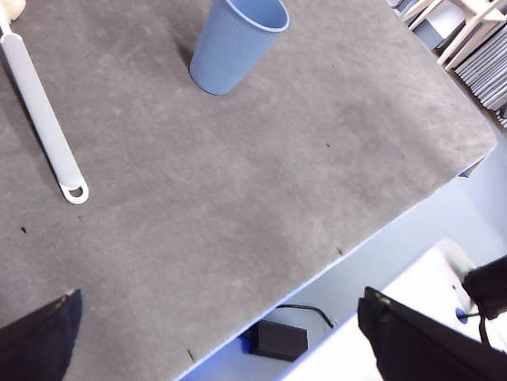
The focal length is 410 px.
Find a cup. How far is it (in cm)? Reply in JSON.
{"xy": [240, 27], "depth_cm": 41.3}
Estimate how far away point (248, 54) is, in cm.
44.3
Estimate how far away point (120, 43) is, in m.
0.466
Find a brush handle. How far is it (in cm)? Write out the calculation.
Pixel: (55, 143)
Edges: (6, 33), (80, 202)
Size in the image = sqrt((80 - 6)^2 + (202 - 33)^2) = 184 px
Physical size: about 16.4 cm
Depth = focal length * physical size / size in the image = 410 * 16.4 / 184 = 36.5 cm
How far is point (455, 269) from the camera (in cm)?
54.3
